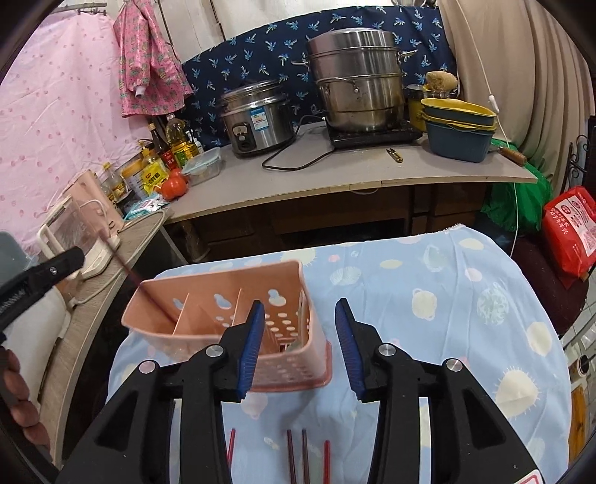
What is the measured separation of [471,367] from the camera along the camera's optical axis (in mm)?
179

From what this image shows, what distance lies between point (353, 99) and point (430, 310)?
0.56 metres

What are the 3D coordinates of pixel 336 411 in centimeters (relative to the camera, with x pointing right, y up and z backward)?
(3.9, -17.2, -20.1)

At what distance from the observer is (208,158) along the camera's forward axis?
27.84 inches

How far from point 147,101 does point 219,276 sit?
3.470 ft

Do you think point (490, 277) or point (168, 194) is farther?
point (168, 194)

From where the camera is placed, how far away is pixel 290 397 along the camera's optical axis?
22.5 centimetres

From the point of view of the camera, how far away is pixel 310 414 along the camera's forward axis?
0.20 meters

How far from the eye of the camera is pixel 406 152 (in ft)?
1.80

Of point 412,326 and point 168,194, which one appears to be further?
point 168,194

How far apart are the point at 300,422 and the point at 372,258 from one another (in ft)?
0.83

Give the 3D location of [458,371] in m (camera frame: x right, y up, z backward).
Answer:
(0.056, -0.043, -0.059)

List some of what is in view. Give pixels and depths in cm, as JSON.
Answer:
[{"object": "blue patterned cloth", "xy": [428, 290], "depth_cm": 26.0}, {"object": "pink perforated utensil basket", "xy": [209, 317], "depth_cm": 23.7}, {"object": "dark red chopstick", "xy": [149, 294], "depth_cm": 21.6}]

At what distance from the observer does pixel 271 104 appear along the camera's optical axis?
2.150 ft

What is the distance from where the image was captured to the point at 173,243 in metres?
0.69

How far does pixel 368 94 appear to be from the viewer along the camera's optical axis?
502mm

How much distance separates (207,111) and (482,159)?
1.14 meters

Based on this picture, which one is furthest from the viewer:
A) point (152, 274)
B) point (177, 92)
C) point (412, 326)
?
point (177, 92)
